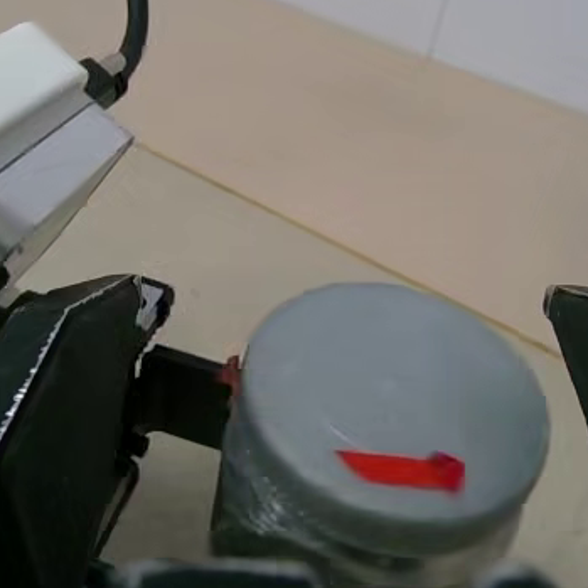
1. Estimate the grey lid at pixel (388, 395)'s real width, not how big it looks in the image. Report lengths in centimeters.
5.0 cm.
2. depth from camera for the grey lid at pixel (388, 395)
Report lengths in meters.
0.111 m.
